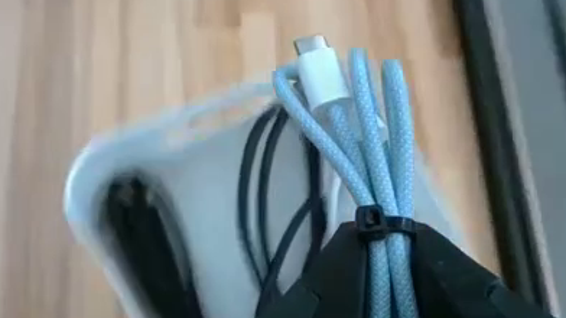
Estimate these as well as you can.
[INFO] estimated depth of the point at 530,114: 132.3 cm
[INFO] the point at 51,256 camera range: 24.2 cm
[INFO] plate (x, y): not in this picture
